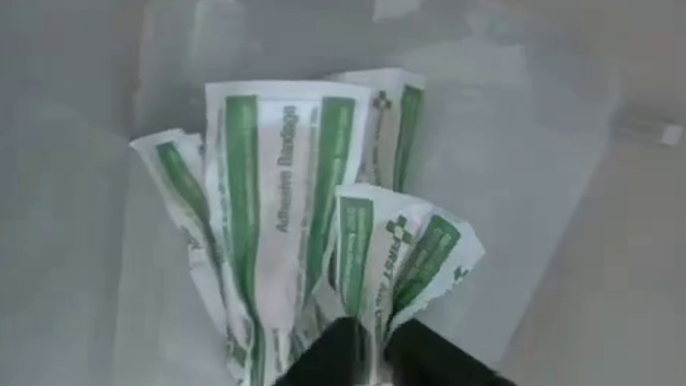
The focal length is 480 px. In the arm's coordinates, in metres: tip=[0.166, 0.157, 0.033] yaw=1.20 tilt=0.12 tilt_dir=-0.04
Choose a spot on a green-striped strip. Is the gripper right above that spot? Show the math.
Green-striped strip: pixel (434, 247)
Spot straight below the gripper: (355, 264)
Error right in the picture ≈ 0.014 m
Error up in the picture ≈ 0.020 m
Picture right, in the arm's axes = (cos(yaw), sin(yaw)) = (cos(1.20), sin(1.20)) = (0.362, 0.932)
Picture up, in the arm's axes = (-sin(yaw), cos(yaw)) = (-0.932, 0.362)
Move = error right × picture right + error up × picture up = 0.014 × (0.362, 0.932) + 0.020 × (-0.932, 0.362) = (-0.014, 0.020) m
Goal = tip + move = (0.166, 0.157) + (-0.014, 0.020) = (0.152, 0.177) m
Length of the move = √((-0.014)² + 0.020²) = 0.024 m
Lined up (within 0.02 m)? 0.024 ≥ 0.02, so no
